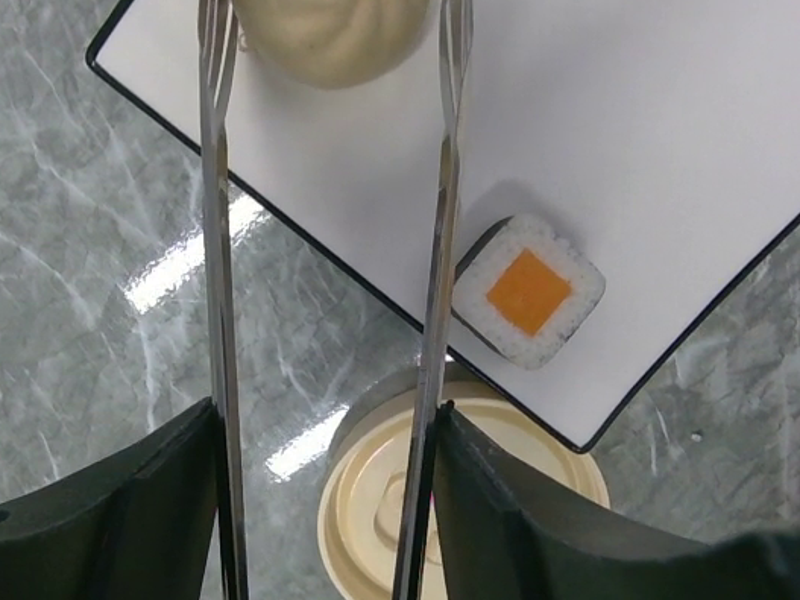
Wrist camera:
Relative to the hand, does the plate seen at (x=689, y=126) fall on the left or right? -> Right
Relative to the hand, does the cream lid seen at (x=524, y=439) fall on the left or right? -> Right
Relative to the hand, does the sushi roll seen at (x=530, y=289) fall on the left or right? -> Right
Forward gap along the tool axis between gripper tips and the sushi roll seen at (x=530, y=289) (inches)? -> 2.1 in
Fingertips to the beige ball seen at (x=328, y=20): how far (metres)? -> 0.106 m
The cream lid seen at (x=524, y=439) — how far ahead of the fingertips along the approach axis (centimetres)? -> 3.9 cm
